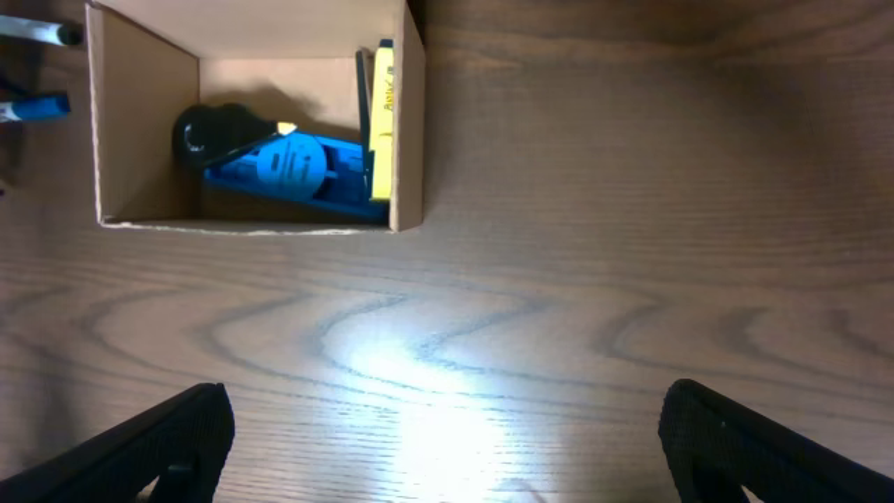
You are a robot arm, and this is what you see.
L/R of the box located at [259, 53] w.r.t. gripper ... left
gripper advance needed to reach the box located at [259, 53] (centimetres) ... 30.8
